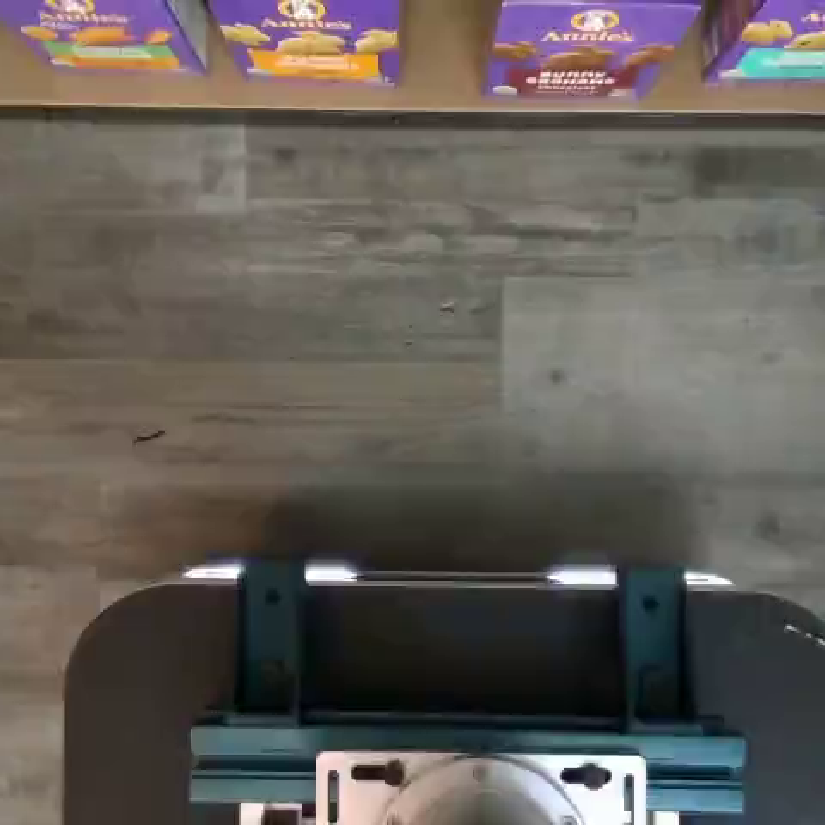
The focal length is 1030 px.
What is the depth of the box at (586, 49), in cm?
78.7
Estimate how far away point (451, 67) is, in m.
0.925
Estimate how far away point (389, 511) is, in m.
1.000
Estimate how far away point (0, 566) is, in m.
1.011
